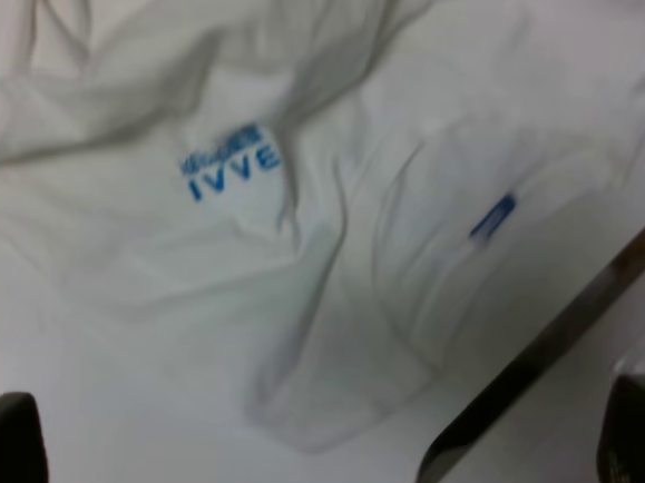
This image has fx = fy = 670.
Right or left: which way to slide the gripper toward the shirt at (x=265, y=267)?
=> Left!
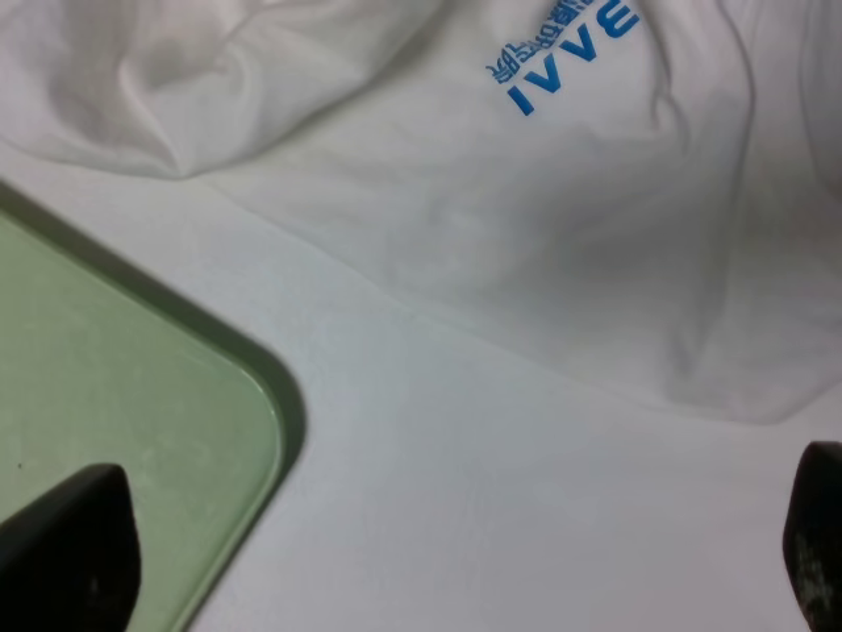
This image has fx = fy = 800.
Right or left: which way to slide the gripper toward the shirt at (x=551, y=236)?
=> Right!
